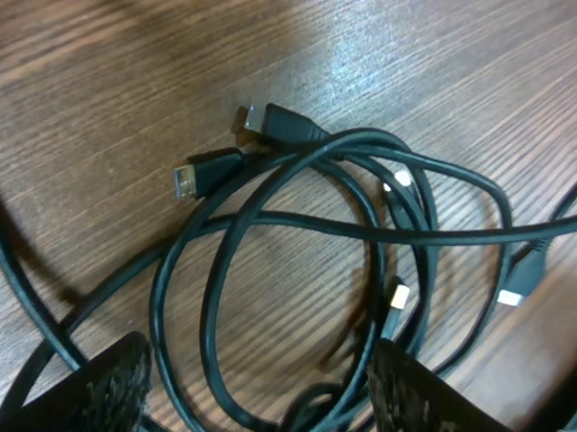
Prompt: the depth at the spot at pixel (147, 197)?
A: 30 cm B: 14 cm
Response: B: 14 cm

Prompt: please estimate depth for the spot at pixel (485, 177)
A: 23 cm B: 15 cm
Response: A: 23 cm

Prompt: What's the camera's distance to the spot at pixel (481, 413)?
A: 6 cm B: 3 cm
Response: A: 6 cm

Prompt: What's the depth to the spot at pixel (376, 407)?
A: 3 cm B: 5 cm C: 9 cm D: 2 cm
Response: C: 9 cm

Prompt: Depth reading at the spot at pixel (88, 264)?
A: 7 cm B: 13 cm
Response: B: 13 cm

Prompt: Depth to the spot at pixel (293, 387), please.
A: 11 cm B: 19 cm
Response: B: 19 cm

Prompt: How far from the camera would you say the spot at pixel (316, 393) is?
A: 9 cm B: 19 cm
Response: B: 19 cm

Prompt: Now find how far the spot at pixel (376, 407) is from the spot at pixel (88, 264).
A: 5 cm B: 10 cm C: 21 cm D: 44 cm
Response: B: 10 cm

